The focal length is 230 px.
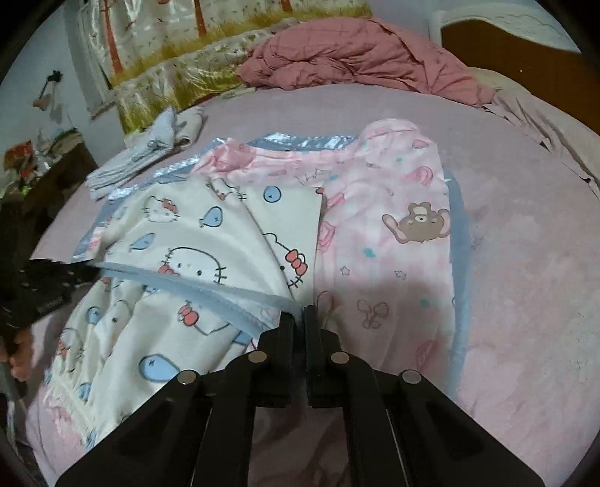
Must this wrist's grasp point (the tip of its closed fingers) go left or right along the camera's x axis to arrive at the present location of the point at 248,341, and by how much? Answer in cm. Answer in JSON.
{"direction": "left", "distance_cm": 2.8}

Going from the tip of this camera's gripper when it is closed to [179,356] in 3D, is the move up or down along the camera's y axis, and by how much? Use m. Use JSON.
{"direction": "down", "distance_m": 0.020}

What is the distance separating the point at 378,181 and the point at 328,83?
0.739m

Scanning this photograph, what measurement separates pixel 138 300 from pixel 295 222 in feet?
0.428

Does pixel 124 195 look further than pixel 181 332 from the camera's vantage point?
Yes

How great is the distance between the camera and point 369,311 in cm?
11.5

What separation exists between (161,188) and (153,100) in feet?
3.761

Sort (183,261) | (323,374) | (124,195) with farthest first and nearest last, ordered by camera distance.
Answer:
(124,195) → (183,261) → (323,374)

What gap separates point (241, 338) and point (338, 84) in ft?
2.767

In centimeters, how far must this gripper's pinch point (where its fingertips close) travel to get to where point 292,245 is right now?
4.8

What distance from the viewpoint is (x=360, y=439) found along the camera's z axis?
42mm

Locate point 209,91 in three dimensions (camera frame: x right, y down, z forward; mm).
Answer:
(-490, -868, 949)

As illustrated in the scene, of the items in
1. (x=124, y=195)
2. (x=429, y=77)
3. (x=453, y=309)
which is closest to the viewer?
(x=453, y=309)

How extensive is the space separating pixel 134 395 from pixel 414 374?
0.457 feet

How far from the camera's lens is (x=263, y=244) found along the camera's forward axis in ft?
0.494

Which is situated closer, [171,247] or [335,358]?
[335,358]

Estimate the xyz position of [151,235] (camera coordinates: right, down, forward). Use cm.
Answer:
(-12.7, -1.5, 16.7)

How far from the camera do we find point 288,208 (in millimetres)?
173

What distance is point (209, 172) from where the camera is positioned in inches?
10.02

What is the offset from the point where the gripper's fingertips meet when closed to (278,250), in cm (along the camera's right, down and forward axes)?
(-1.5, -3.8, 2.2)

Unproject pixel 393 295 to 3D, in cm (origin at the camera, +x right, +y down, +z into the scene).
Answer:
(5.1, 2.3, 11.7)

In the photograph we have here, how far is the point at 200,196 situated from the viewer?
7.06 inches

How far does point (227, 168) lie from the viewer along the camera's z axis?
0.859 ft

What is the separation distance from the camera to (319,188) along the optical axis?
19.1 cm

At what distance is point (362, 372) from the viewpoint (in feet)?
0.221

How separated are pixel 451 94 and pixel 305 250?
0.662 metres

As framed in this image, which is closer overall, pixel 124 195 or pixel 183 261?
pixel 183 261
